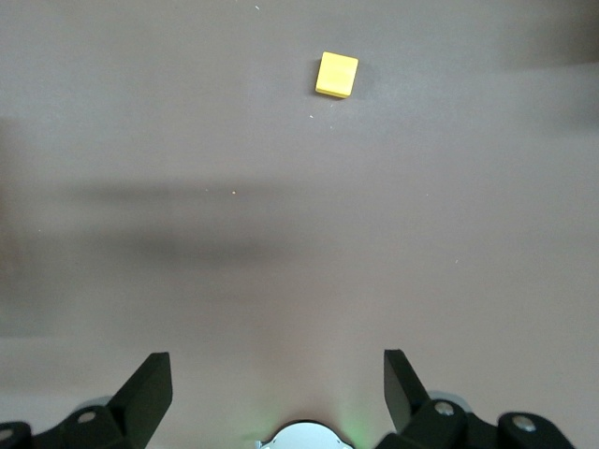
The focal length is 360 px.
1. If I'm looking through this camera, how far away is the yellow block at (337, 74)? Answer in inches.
It's roughly 20.0 in from the lens.
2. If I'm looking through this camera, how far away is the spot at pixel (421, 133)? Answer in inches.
It's roughly 22.0 in from the lens.
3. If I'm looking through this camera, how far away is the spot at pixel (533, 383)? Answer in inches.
It's roughly 26.4 in from the lens.
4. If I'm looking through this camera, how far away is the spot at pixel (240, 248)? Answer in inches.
It's roughly 24.1 in from the lens.
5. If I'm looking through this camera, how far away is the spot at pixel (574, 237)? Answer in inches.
It's roughly 23.5 in from the lens.
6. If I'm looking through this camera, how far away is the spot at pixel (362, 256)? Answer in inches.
It's roughly 24.1 in from the lens.
